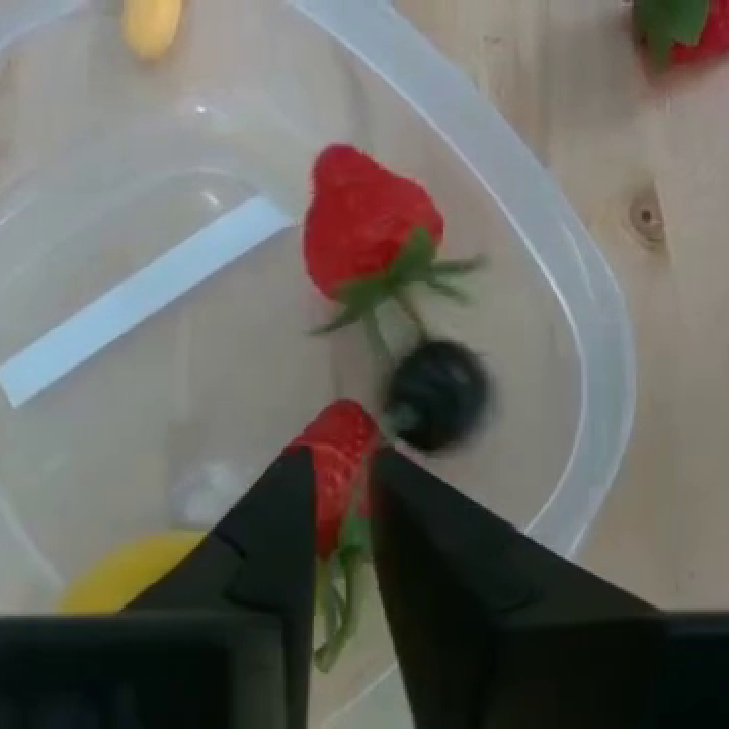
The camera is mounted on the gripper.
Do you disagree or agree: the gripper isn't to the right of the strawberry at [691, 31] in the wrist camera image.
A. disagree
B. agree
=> B
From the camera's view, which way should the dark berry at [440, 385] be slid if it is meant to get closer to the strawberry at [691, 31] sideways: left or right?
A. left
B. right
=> B
